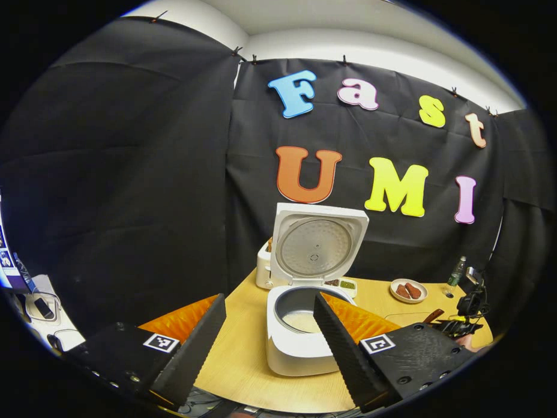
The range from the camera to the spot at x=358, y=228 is 418 mm.
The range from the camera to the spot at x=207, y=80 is 664 mm.
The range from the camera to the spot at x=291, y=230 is 410 mm.
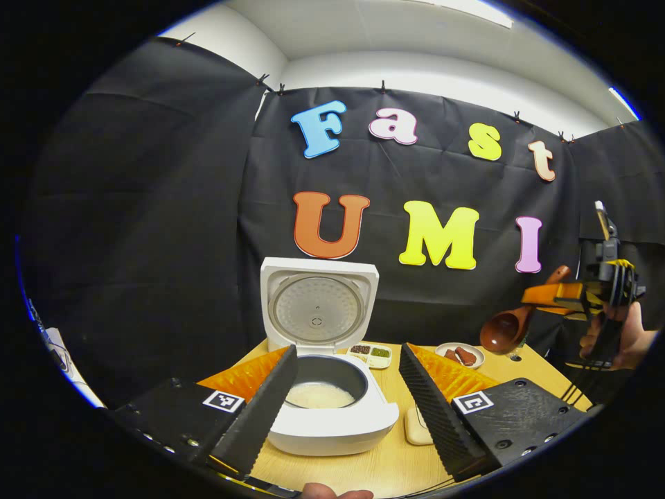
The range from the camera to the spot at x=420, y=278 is 826 mm.
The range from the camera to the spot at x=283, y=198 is 898 mm.
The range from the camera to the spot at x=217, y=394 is 66 mm.
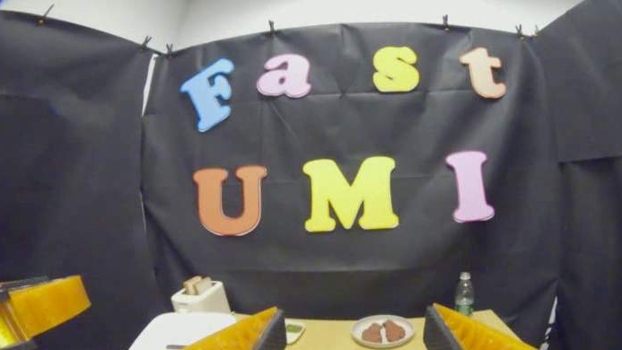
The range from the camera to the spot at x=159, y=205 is 1068 mm.
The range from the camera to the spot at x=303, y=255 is 1084 mm.
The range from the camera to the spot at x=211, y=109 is 1167 mm.
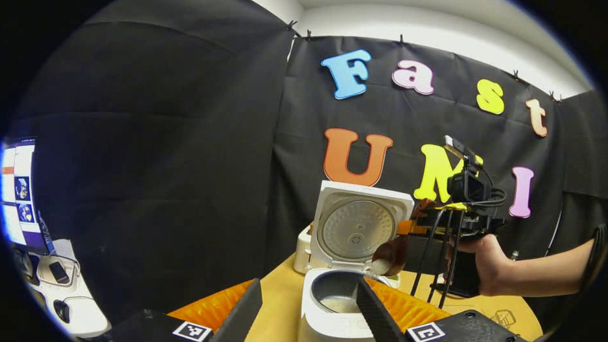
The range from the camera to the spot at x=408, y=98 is 846 mm.
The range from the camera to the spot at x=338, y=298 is 440 mm.
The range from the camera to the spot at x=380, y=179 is 872 mm.
